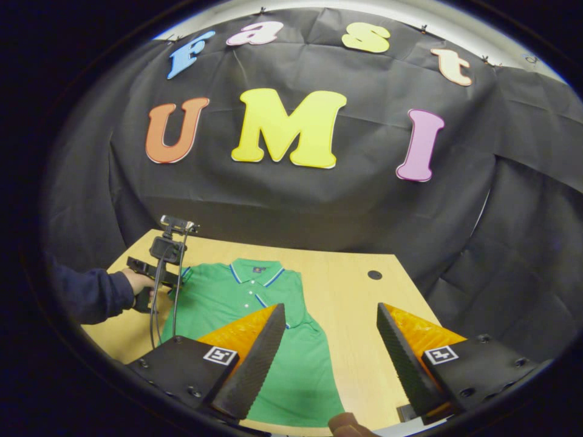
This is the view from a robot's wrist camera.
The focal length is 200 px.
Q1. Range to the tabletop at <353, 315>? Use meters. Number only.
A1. 0.438

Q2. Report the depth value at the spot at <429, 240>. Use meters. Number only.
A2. 0.678

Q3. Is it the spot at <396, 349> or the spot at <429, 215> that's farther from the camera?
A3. spot at <429, 215>

